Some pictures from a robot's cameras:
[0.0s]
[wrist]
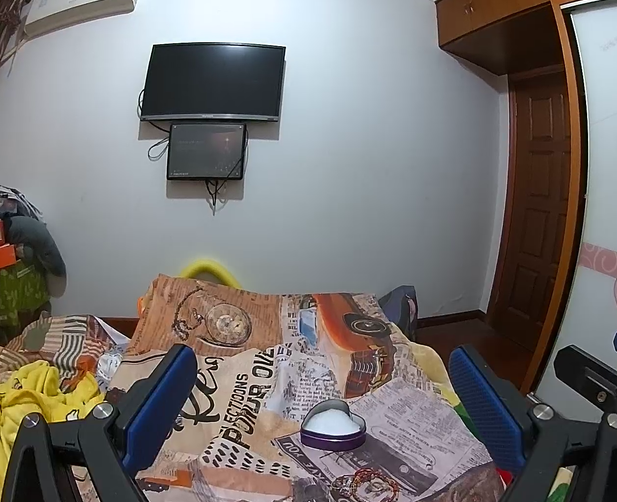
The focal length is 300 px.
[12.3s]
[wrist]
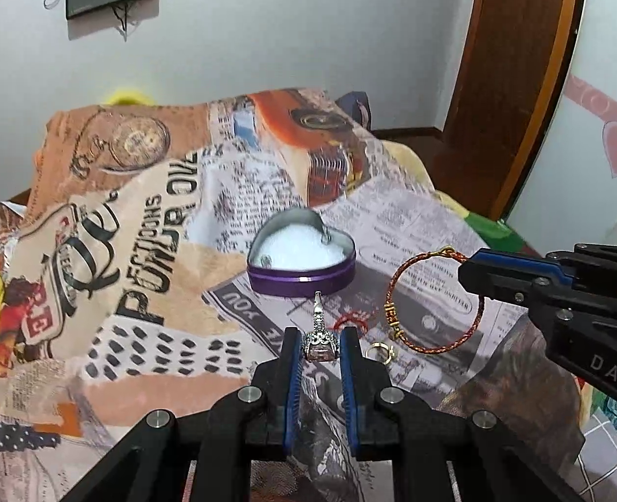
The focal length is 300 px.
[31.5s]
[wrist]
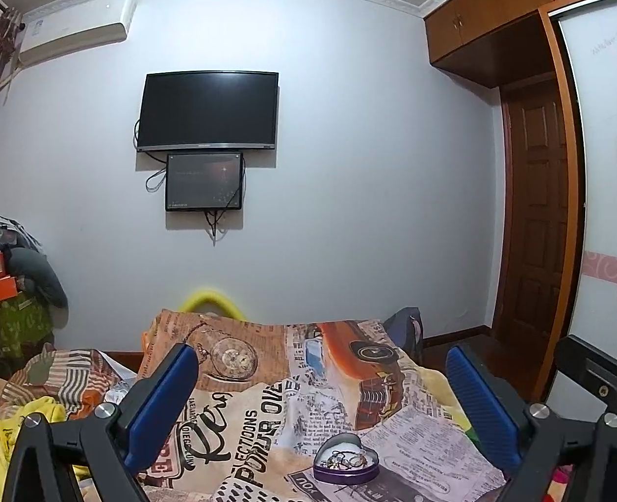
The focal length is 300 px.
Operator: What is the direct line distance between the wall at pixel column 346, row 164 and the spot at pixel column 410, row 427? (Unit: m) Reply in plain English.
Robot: It comes to 1.44 m.
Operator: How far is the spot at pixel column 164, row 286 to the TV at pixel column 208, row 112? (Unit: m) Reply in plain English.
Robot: The distance is about 0.94 m.
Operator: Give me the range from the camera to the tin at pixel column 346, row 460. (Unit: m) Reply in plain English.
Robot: 0.38 m from the camera.
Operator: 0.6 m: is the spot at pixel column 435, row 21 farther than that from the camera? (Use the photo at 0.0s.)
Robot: yes
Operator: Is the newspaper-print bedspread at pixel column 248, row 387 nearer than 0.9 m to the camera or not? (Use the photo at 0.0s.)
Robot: yes
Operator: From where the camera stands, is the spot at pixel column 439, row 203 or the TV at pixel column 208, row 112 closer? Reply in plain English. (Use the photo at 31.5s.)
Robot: The TV at pixel column 208, row 112 is the nearer one.
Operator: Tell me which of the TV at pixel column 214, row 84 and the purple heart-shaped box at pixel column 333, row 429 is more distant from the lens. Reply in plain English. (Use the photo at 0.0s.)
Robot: Probably the TV.
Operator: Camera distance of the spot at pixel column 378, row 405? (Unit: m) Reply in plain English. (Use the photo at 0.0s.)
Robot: It's about 0.49 m away.
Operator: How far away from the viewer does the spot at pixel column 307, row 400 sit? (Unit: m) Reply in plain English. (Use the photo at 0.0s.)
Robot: Roughly 0.50 m from the viewpoint.
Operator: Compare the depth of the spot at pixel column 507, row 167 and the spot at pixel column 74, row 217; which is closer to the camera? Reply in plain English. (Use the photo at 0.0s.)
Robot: The spot at pixel column 74, row 217 is nearer.
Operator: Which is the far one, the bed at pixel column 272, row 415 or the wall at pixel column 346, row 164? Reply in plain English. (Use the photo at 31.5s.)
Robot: That would be the wall.
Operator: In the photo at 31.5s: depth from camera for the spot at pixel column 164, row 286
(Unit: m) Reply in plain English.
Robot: It's roughly 1.49 m from the lens.
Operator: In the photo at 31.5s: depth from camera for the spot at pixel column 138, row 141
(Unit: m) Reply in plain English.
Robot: I'd say 1.29 m.
